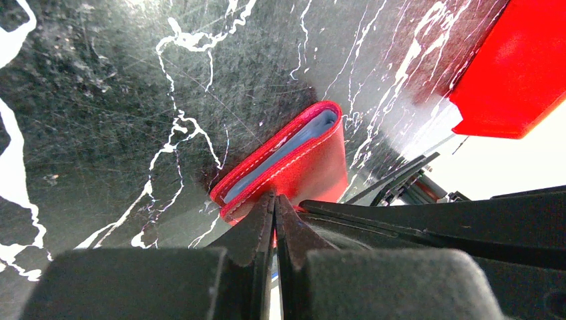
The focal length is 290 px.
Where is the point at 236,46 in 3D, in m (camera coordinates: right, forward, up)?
(-0.013, 0.089, 0.036)

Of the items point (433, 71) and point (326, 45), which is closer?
point (326, 45)

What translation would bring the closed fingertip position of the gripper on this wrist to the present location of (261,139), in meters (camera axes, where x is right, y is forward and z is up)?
(-0.005, -0.016, 0.029)

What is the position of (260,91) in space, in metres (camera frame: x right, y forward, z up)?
(-0.007, 0.111, 0.027)

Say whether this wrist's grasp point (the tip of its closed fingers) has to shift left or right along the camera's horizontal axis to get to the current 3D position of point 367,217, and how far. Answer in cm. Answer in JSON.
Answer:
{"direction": "right", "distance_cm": 4.7}

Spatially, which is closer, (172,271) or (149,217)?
(172,271)

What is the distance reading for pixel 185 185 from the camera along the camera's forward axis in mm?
120

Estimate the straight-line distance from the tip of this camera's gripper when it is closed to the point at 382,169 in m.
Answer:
0.232

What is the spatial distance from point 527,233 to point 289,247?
92mm

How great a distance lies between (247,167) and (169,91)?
0.059 metres

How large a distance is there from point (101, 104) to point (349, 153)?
7.21 inches

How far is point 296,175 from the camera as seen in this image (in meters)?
0.147

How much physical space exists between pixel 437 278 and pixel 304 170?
11.7 cm

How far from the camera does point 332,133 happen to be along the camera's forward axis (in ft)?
0.446

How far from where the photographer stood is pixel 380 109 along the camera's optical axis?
20.6 cm

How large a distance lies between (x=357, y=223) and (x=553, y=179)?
0.699 meters

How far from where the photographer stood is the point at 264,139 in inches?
5.32

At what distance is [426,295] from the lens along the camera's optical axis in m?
0.030

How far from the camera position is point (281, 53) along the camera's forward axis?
10.4cm

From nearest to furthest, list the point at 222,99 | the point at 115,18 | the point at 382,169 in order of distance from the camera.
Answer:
the point at 115,18 < the point at 222,99 < the point at 382,169

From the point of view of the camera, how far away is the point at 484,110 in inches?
11.11

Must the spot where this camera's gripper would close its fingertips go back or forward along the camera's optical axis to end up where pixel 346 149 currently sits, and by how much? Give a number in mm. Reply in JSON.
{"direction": "forward", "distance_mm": 64}

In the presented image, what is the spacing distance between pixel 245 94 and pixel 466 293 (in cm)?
9.2

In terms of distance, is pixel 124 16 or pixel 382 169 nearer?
pixel 124 16

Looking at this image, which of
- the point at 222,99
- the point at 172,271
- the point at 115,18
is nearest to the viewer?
the point at 172,271

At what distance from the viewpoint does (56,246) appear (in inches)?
3.82

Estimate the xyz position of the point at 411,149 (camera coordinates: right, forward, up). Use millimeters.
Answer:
(172, 369, 18)
